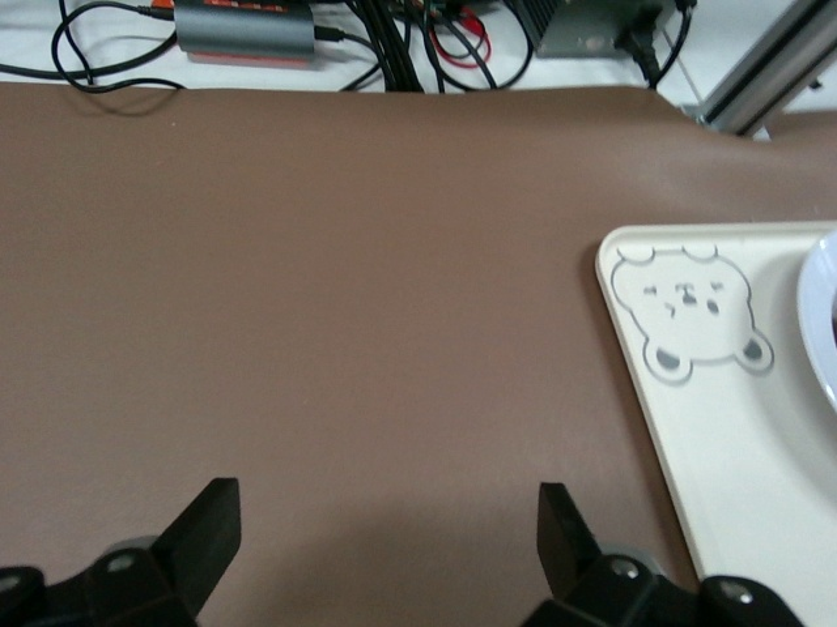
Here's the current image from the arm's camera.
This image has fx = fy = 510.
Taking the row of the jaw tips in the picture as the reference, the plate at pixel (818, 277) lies above it.
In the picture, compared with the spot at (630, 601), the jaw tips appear higher.
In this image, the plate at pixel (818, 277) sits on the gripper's right.
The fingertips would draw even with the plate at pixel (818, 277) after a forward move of 18.8 centimeters.
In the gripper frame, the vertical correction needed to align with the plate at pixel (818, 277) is 7.5 centimeters up.
